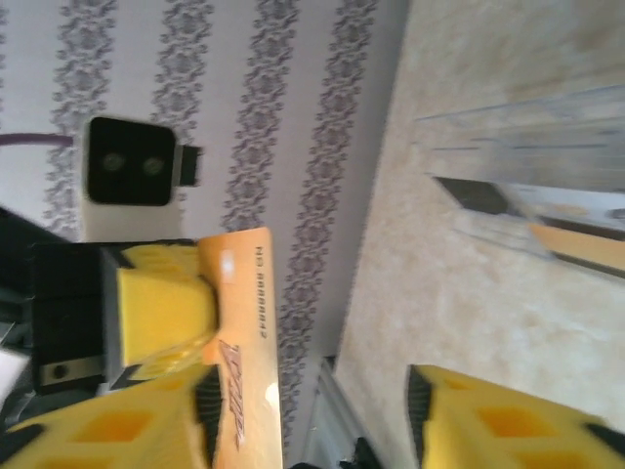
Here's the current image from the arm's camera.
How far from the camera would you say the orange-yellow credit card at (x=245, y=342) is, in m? about 0.115 metres
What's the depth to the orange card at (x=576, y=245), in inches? about 10.3 inches
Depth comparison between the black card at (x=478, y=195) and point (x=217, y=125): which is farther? point (x=217, y=125)
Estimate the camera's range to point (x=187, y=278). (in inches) about 5.4 inches
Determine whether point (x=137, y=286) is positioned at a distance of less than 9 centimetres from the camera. no
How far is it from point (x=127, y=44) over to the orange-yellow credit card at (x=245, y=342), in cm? about 62.3 centimetres
